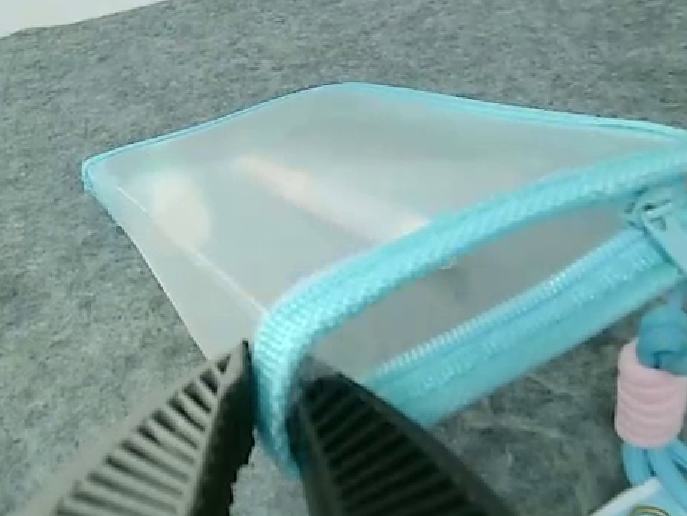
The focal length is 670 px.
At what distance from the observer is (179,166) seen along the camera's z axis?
26.7cm

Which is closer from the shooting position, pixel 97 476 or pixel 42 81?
pixel 97 476

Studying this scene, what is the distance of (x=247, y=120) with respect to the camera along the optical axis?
29.2 cm

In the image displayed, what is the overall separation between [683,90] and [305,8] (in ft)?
0.644

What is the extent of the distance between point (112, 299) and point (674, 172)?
18.9 cm

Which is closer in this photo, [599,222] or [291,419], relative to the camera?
[291,419]

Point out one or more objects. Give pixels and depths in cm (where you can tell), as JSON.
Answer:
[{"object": "pink bead", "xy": [653, 395], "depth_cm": 16.5}, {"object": "pouch", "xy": [362, 205]}]

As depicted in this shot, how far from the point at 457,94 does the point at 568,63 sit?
0.166ft

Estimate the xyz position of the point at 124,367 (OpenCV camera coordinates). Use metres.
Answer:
(-0.073, 0.037, 0.226)

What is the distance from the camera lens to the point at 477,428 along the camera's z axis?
197 mm

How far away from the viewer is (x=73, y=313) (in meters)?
0.244

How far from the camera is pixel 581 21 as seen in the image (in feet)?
1.055

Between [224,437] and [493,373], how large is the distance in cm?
5.4

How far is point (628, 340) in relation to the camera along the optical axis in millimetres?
208

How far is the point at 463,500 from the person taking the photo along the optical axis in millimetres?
86

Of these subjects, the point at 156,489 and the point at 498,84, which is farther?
the point at 498,84

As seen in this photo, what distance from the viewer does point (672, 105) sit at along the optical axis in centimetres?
27.2

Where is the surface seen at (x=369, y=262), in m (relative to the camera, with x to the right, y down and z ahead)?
(0.005, 0.001, 0.118)
